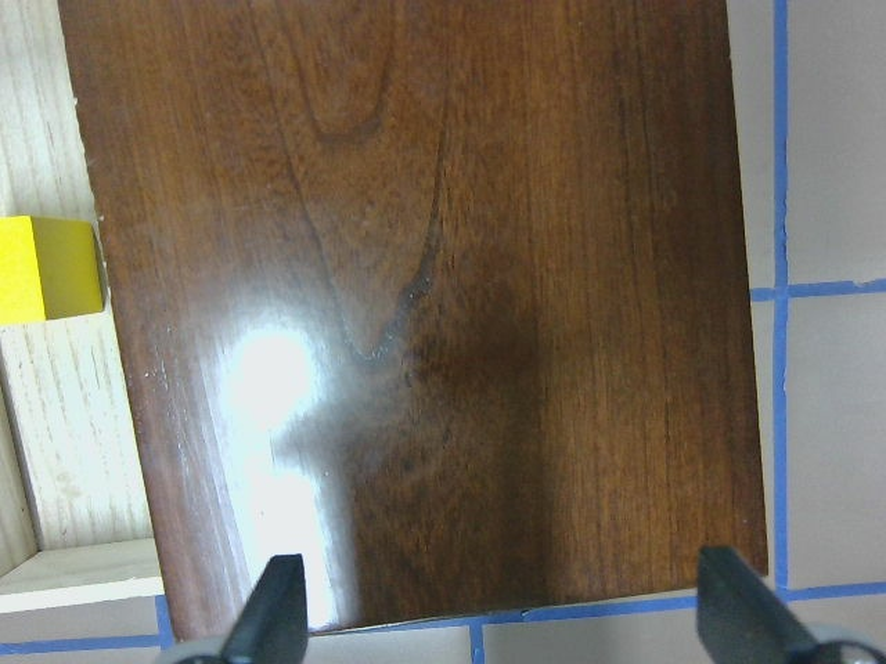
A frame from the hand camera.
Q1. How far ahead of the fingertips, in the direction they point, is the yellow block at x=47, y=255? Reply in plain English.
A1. Along the gripper's pointing direction, the yellow block at x=47, y=255 lies ahead of the fingertips by 15.2 cm.

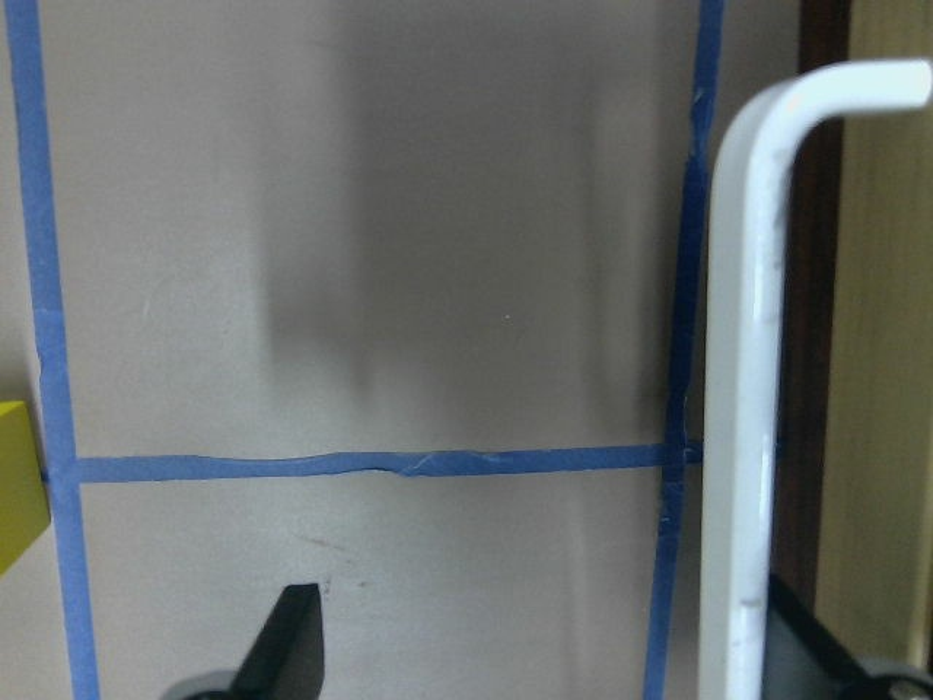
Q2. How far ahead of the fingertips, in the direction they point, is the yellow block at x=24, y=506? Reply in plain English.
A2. Along the gripper's pointing direction, the yellow block at x=24, y=506 lies ahead of the fingertips by 7.5 cm.

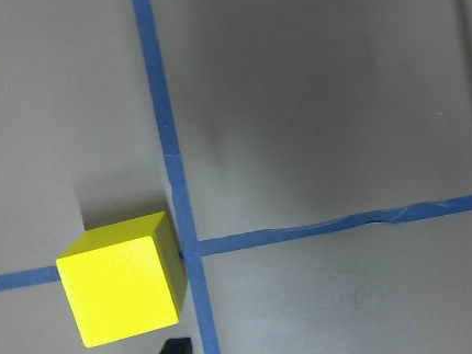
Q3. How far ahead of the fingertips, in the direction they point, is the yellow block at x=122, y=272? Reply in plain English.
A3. Along the gripper's pointing direction, the yellow block at x=122, y=272 lies ahead of the fingertips by 9.6 cm.

